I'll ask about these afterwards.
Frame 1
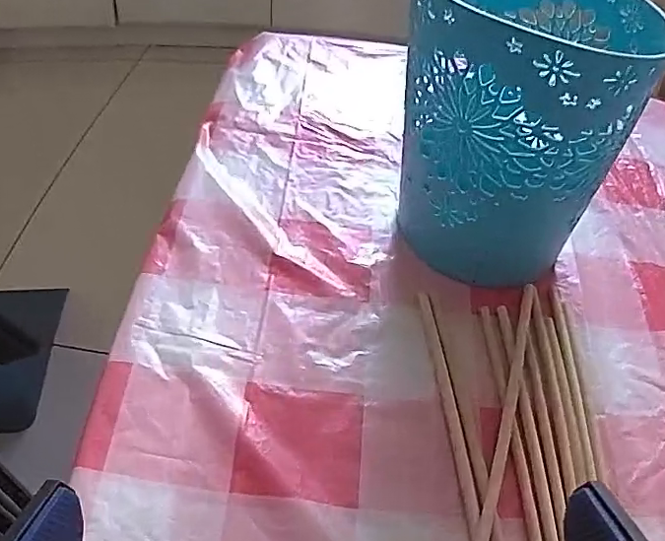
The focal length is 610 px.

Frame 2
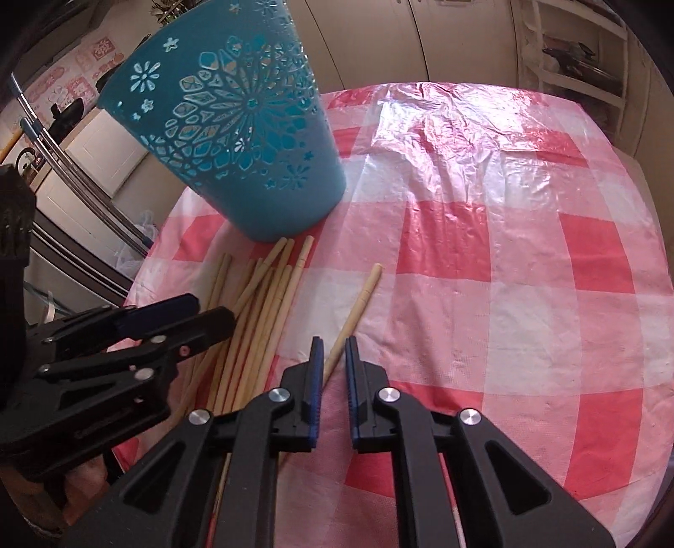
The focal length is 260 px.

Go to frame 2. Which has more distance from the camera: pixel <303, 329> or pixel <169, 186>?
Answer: Pixel <169, 186>
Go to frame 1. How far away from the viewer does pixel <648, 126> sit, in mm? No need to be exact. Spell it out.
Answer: Four hundred sixty-one millimetres
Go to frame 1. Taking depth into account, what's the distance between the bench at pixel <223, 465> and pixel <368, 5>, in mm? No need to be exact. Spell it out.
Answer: One thousand one hundred sixty millimetres
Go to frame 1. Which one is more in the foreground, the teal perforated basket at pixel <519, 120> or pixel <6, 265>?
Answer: The teal perforated basket at pixel <519, 120>
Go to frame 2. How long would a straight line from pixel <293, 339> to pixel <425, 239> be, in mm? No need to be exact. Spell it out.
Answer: Ninety-five millimetres
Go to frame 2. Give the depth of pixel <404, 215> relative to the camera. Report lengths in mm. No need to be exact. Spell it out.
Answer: One hundred fifty-eight millimetres
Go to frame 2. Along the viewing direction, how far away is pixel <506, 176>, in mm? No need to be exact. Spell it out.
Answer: One hundred forty-five millimetres
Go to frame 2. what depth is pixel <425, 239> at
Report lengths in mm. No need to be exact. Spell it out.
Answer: One hundred forty-five millimetres
